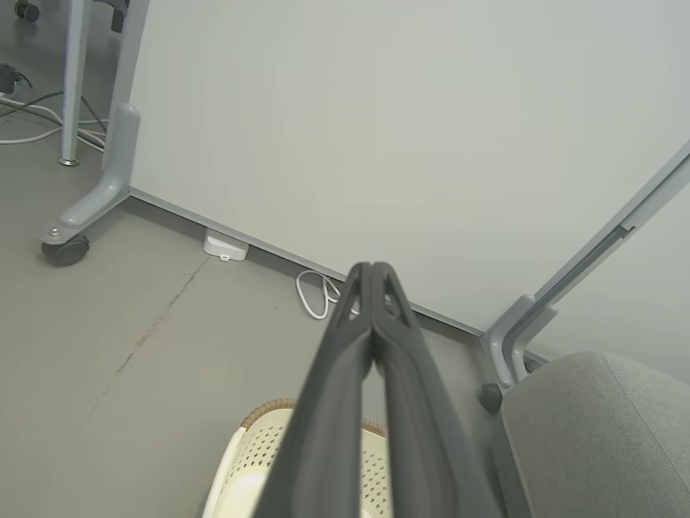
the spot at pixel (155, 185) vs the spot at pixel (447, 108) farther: the spot at pixel (155, 185)
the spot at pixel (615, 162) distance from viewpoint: 63.7 cm
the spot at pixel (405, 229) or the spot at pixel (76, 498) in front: the spot at pixel (76, 498)
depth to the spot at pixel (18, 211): 69.0 cm
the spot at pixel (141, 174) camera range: 74.0 cm
